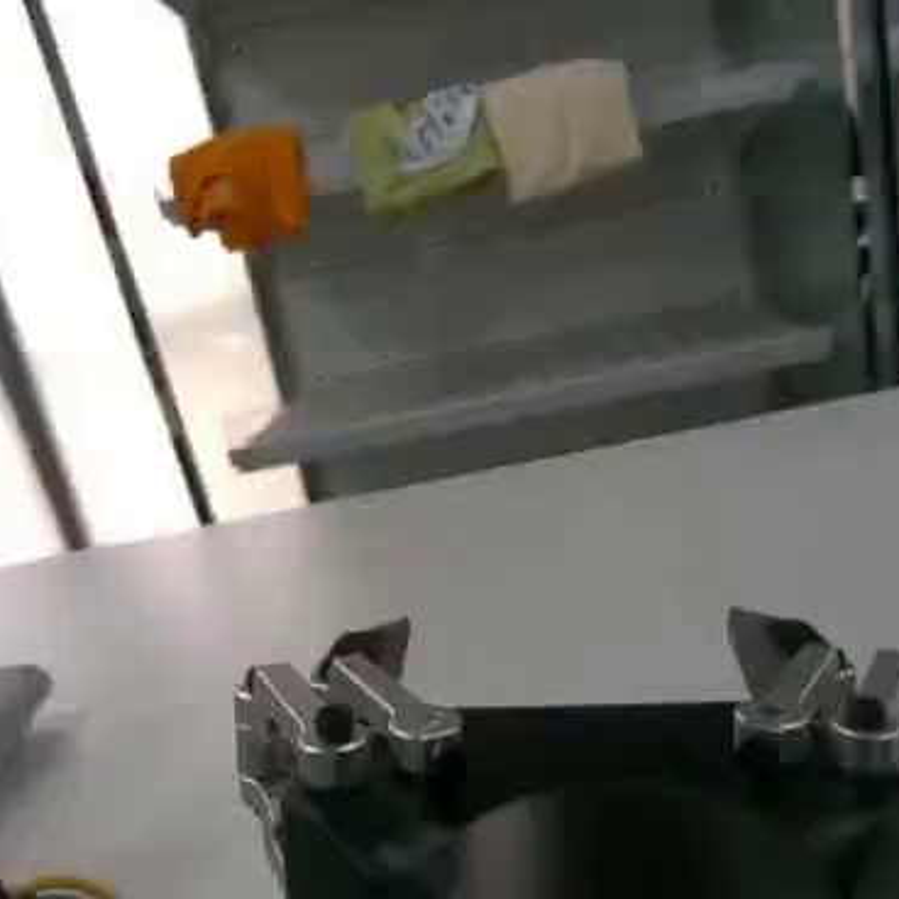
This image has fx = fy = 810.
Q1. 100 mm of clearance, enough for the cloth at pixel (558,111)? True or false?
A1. False

